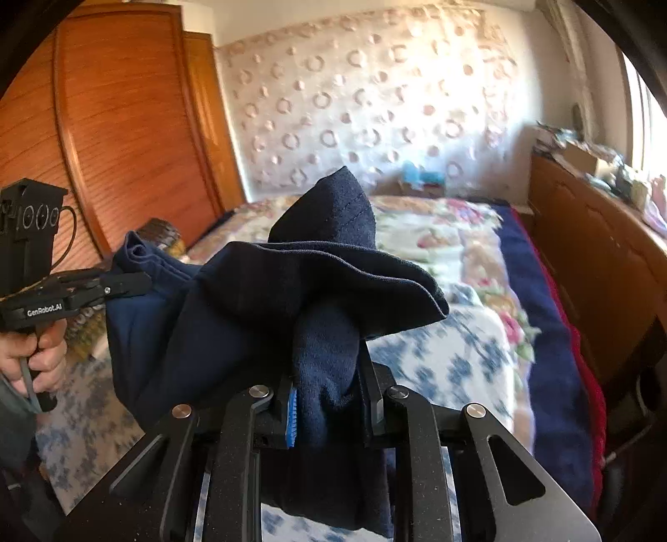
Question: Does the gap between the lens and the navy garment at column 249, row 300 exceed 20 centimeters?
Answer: no

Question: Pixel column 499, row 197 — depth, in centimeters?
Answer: roughly 156.9 centimeters

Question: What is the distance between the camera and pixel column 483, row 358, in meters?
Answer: roughly 0.206 meters

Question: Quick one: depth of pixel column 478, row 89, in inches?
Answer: roughly 46.0 inches

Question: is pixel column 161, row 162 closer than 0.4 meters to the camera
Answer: no

